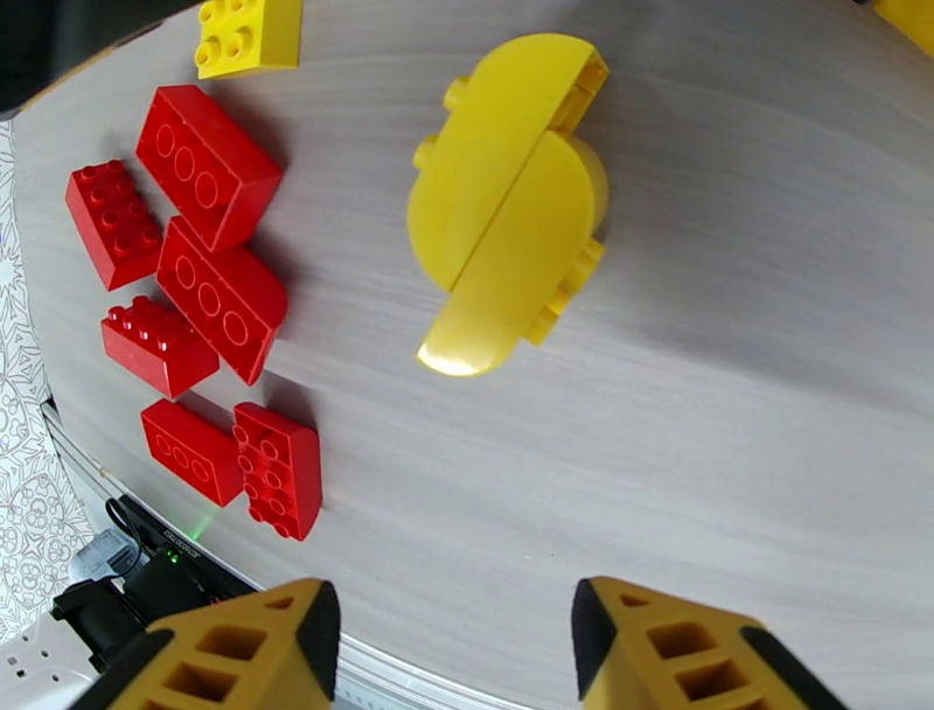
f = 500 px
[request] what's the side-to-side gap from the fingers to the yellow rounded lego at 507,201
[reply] Right 0.6 centimetres.
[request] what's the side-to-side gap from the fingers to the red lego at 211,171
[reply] Left 8.4 centimetres.
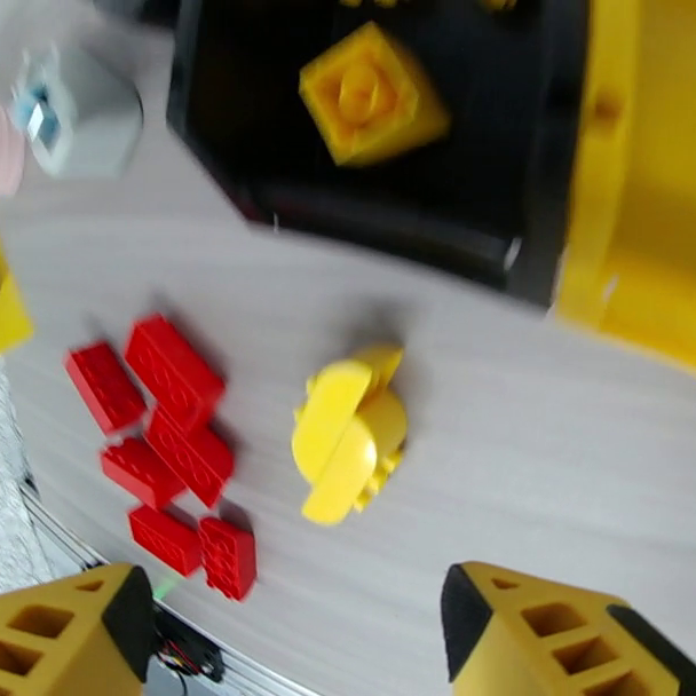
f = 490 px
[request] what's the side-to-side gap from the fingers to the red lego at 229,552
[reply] Left 5.0 centimetres.
